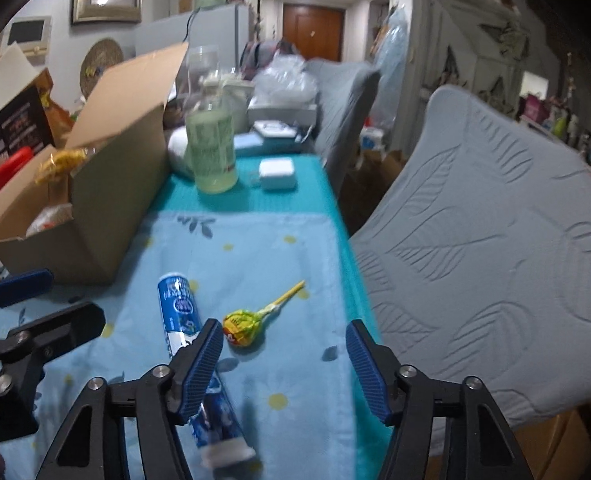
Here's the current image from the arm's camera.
Using depth, how far is the spot at (476, 321) from the spot at (391, 331) (cm)?
Approx. 12.2 centimeters
Camera distance of the spot at (391, 331) (cm)?
Approx. 28.9 centimeters
I wonder if the spot at (118, 433) is further away from the camera than the spot at (312, 188). True or false?
False
Okay, the spot at (134, 260) versus the spot at (309, 77): which one's closer to the camera?
The spot at (134, 260)
How far is the spot at (150, 277) from me, looking through this camera (cm)?
Approx. 20.1 centimeters
what depth is the spot at (476, 321) at
(Unit: cm)
Approx. 19.2 centimeters
